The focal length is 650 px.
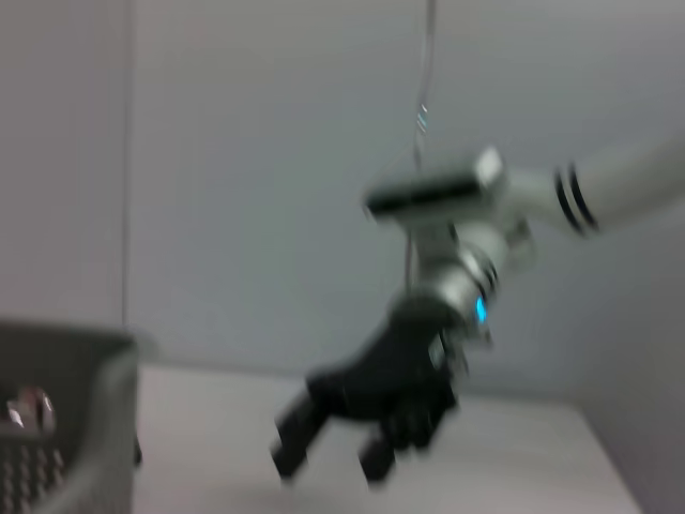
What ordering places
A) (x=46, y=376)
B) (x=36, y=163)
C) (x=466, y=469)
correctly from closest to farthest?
(x=46, y=376) < (x=466, y=469) < (x=36, y=163)

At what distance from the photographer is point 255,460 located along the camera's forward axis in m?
0.586

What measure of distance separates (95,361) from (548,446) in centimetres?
47.7

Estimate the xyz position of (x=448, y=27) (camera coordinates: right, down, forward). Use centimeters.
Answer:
(13.6, -28.1, 78.7)

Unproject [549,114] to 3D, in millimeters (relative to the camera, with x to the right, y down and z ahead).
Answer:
(256, -177, 786)

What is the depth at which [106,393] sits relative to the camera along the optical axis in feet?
0.836

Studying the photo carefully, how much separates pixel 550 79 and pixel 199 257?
0.500 metres

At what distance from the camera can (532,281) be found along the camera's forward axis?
804 millimetres

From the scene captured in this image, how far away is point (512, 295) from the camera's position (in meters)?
0.810

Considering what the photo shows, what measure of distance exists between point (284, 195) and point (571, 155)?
36.0cm

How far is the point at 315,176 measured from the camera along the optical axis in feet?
2.790

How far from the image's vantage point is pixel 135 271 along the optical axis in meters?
0.904

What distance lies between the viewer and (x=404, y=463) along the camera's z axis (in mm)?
596

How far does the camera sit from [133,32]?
2.767 feet

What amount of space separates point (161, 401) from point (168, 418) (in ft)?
0.170

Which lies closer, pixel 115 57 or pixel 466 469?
pixel 466 469

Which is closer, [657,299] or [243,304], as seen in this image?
[657,299]

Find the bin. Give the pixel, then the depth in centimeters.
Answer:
(75, 429), 33.9 centimeters
